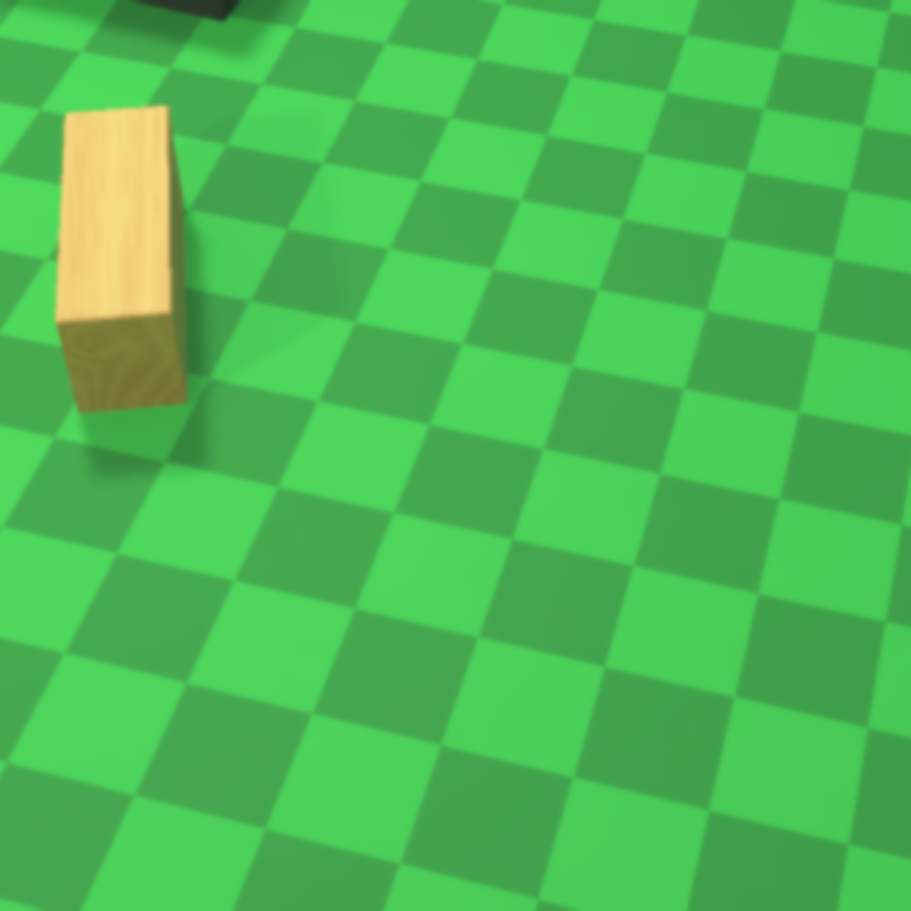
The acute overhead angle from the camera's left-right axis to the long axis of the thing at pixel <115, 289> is 84°.
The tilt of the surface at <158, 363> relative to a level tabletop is 90°.
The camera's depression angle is 49°.
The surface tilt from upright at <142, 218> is 90°.
